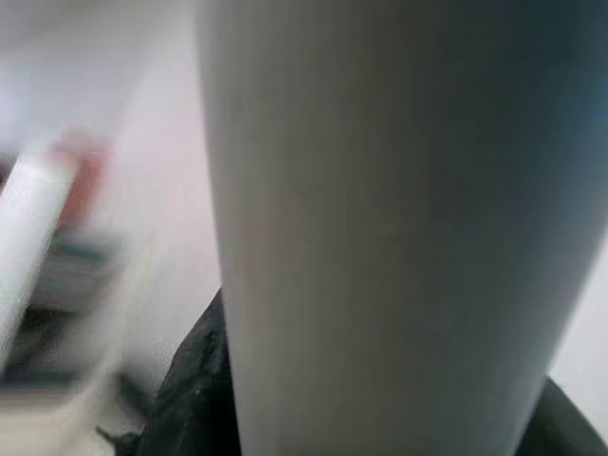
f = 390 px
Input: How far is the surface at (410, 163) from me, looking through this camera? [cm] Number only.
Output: 5.1
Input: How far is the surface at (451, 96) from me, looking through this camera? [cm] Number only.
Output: 5.0
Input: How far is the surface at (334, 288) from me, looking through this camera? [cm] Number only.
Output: 5.6
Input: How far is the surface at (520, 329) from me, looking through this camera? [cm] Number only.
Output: 6.4
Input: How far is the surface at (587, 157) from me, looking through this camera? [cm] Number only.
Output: 6.1
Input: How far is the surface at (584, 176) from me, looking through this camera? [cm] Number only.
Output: 6.5
